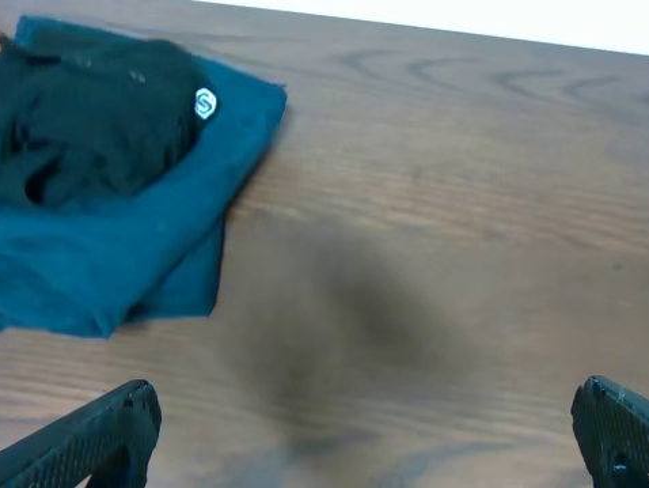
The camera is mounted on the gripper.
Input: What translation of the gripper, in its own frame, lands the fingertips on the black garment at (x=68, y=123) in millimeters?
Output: Left: 200 millimetres, up: 17 millimetres and forward: 226 millimetres
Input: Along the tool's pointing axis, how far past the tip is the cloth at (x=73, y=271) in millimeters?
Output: Around 169 millimetres
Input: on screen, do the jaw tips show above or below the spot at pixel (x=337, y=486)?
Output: Above
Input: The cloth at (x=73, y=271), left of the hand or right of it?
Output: Left
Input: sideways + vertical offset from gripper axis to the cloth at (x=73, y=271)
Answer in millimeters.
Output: Left: 186 millimetres and down: 64 millimetres
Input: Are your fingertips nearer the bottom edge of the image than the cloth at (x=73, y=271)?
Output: Yes
